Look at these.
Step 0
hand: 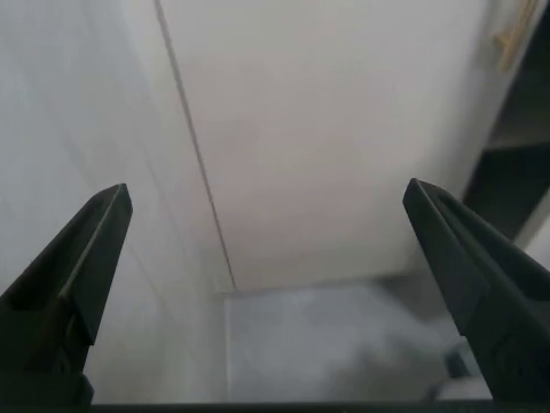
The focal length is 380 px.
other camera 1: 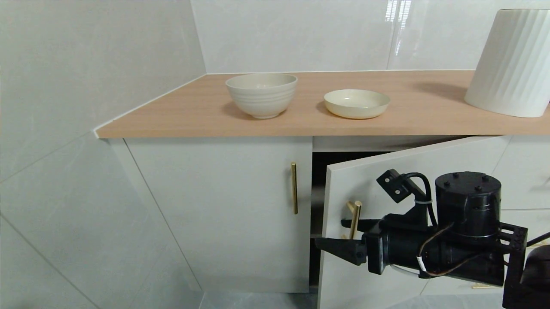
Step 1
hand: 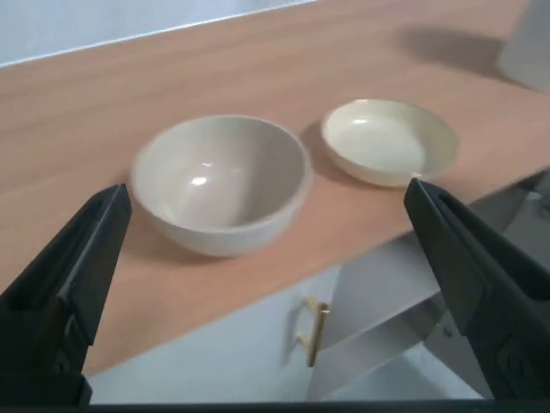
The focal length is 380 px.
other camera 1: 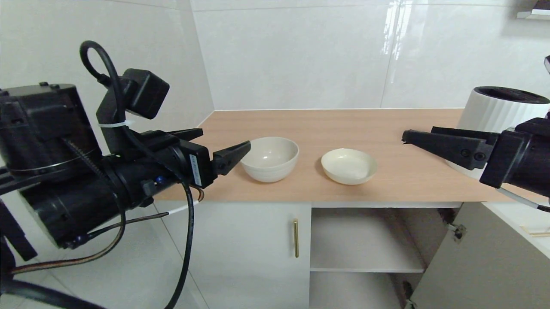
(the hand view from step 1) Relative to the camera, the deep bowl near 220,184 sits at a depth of 0.363 meters.
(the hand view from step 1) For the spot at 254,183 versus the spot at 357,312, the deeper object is the spot at 357,312.
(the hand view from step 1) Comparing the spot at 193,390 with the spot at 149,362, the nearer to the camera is the spot at 149,362.
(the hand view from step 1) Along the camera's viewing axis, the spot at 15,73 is 0.553 meters out.
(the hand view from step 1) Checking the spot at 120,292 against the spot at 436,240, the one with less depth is the spot at 436,240.
